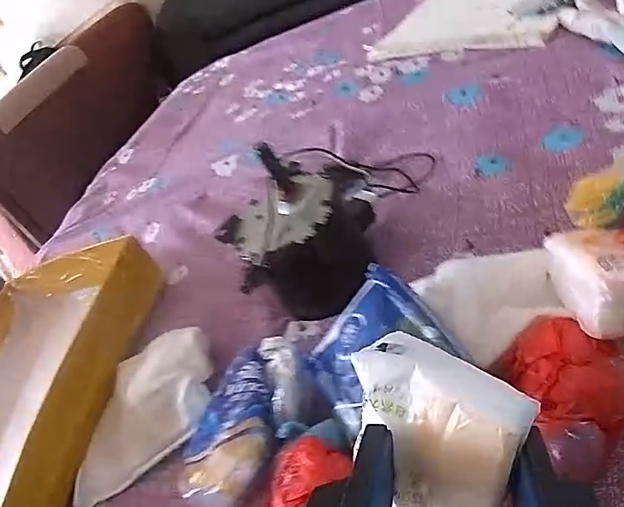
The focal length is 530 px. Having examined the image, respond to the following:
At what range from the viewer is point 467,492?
0.104 meters

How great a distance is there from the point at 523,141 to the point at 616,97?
71 mm

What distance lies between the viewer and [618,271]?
0.472 feet

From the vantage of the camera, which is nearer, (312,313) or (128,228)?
(312,313)

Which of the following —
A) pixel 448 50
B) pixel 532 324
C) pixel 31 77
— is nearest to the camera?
pixel 532 324

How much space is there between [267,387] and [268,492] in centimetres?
4.7

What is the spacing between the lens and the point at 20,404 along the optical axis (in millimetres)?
370

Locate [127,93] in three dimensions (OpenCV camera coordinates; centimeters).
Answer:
(-66.6, -55.1, 170.3)

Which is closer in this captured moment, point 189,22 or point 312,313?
point 312,313

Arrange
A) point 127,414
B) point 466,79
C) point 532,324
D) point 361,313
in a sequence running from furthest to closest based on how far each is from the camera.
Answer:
point 466,79
point 127,414
point 361,313
point 532,324

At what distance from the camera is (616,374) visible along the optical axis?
139 mm

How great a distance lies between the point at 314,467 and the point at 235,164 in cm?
31.6

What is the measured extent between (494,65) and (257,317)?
0.264 metres

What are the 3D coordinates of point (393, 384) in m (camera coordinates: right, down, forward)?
(0.019, 0.032, 0.125)

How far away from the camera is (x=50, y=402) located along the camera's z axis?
27.2 cm

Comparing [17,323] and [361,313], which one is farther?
[17,323]

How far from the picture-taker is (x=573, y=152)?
0.864ft

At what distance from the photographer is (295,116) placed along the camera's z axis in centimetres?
47.4

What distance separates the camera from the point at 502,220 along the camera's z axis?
253 millimetres

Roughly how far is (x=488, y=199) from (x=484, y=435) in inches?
7.44

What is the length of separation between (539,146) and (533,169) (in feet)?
0.072

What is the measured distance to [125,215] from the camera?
493 millimetres

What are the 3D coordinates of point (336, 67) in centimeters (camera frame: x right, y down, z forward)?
(1.9, -19.6, 53.2)
